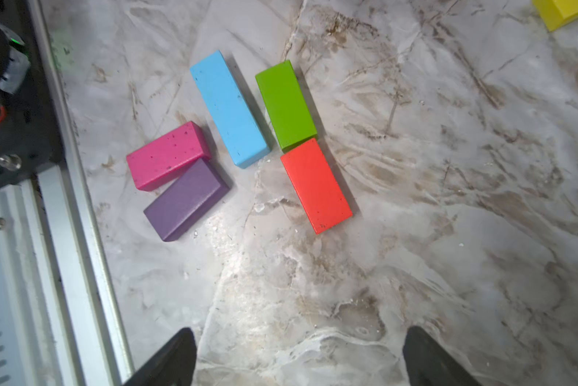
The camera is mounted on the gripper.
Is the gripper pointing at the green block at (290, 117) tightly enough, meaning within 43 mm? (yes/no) No.
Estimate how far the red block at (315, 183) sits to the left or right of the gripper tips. 8 mm to the right.
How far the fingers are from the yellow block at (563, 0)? About 269 mm.
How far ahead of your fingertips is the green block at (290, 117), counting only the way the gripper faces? About 128 mm.
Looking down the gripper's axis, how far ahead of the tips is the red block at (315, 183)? About 101 mm.
